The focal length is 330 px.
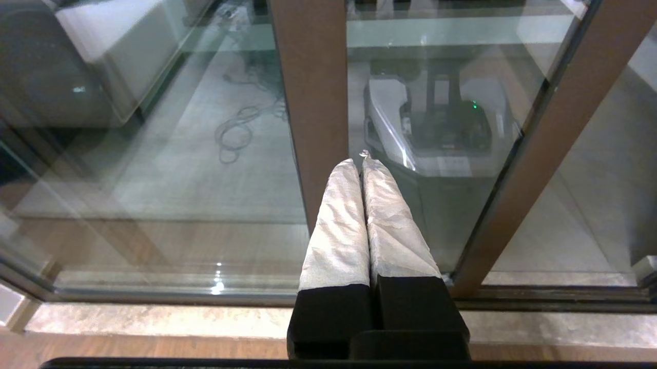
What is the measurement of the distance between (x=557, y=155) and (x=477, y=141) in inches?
2.98

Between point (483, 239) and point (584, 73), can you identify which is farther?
point (483, 239)

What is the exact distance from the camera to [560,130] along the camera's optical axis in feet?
0.949

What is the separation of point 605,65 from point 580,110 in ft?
0.138

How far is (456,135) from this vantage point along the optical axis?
0.314 metres

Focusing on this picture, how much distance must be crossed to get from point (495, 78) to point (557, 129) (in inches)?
3.21

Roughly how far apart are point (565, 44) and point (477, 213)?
228 millimetres

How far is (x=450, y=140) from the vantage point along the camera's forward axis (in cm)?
32.1

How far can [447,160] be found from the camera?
0.345 metres

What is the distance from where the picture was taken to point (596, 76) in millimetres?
247

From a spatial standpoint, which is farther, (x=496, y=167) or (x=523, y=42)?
(x=496, y=167)

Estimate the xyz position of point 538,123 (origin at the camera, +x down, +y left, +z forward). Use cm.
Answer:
(-5.6, -18.2, 28.5)

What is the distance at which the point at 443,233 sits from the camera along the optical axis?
46.4 centimetres

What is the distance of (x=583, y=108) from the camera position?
0.271 metres

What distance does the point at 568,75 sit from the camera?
24.7cm

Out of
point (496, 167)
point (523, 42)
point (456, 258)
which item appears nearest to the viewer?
point (523, 42)

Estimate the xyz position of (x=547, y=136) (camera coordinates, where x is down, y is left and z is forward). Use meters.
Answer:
(-0.047, -0.197, 0.295)
